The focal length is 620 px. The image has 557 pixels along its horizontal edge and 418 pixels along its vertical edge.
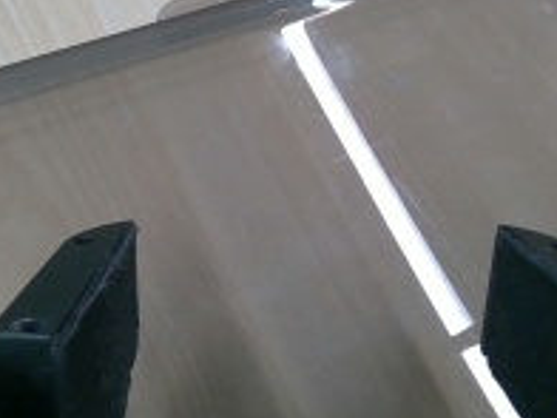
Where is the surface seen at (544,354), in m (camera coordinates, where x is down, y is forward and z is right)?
(0.019, 0.082, 0.035)

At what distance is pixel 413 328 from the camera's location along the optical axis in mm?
128

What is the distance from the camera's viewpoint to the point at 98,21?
0.164 meters

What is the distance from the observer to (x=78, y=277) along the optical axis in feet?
0.251

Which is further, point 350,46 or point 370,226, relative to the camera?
point 350,46

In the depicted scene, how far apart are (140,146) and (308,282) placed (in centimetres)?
5.2

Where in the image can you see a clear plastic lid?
(220,163)

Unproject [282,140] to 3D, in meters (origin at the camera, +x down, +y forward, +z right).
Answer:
(-0.016, 0.148, 0.001)

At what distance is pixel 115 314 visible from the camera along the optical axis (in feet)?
0.268

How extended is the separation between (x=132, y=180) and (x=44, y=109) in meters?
0.031

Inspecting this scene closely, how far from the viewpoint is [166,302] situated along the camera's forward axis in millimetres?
129

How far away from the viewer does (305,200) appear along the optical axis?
141 millimetres

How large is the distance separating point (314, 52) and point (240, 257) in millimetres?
59

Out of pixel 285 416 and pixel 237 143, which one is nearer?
pixel 285 416

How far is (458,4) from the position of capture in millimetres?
168

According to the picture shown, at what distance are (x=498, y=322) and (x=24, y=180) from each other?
4.19 inches

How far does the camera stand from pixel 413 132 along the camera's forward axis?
0.150m

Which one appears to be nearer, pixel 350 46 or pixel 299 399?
pixel 299 399
